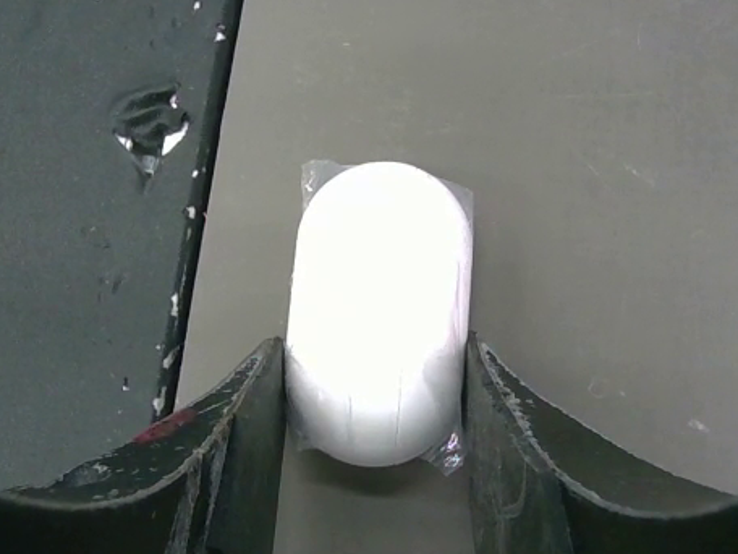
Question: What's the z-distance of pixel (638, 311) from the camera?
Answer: around 15.8 cm

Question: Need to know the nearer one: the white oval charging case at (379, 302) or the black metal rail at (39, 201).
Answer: the white oval charging case

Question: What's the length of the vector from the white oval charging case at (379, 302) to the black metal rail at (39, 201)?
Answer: around 8.8 cm

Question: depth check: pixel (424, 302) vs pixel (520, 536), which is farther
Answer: pixel (424, 302)

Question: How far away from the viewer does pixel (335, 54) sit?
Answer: around 16.7 cm

